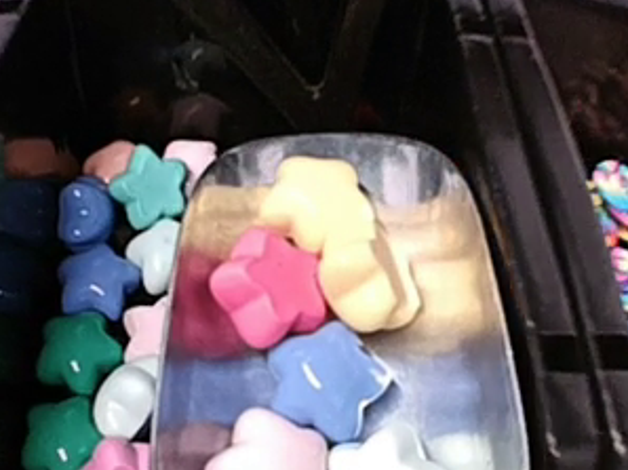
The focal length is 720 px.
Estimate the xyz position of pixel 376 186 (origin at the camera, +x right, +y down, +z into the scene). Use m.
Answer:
(0.014, -0.011, 0.156)

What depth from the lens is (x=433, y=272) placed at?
0.14 meters

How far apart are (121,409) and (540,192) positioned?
0.347 feet

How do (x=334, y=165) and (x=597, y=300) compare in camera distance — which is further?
(x=334, y=165)

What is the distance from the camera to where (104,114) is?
215 mm

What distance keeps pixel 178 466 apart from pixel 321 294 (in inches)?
1.86

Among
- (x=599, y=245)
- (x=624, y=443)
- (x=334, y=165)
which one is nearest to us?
(x=624, y=443)

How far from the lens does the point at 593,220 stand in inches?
4.98

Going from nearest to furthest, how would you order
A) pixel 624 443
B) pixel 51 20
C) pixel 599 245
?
pixel 624 443, pixel 599 245, pixel 51 20

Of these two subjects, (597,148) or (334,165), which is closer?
(334,165)

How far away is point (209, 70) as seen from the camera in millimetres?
209

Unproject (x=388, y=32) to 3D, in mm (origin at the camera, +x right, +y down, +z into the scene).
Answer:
(21, -59, 202)

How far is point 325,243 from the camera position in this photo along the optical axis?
0.464 feet

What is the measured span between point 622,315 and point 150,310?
0.12 meters

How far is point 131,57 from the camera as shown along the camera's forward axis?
0.20m

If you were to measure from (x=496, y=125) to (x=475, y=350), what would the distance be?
0.159 ft

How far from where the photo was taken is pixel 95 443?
0.16m

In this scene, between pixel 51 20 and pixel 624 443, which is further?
pixel 51 20

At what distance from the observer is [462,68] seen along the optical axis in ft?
0.52

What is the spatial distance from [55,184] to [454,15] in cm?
11.5

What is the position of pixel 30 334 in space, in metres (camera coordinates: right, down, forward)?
(-0.072, 0.024, 0.171)

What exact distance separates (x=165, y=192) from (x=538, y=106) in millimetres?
108

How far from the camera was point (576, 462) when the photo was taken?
3.84 inches
